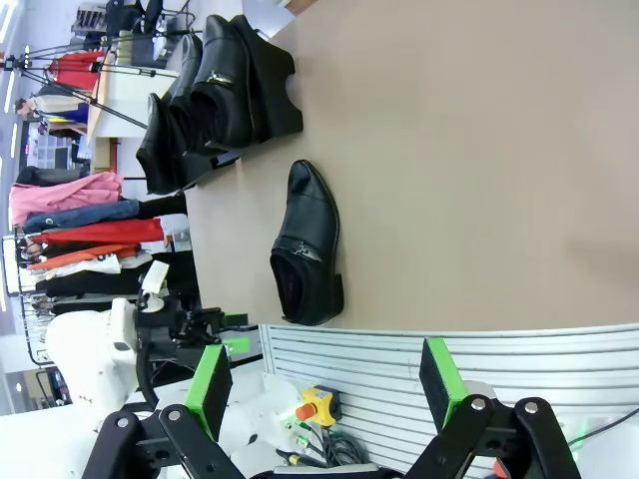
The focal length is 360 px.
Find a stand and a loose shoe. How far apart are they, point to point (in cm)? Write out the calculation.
Stand: at (283, 90), depth ≈ 60.7 cm
Loose shoe: at (308, 248), depth ≈ 55.2 cm
Difference in the image plane ≈ 28.7 cm
Depth difference = 60.7 − 55.2 = 5.5 cm
Straight-line distance = √(difference in the image plane² + depth difference²) = √(28.7² + 5.5²) = 29.2 cm
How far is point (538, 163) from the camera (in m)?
0.352
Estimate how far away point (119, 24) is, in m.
3.311
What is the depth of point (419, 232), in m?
0.483
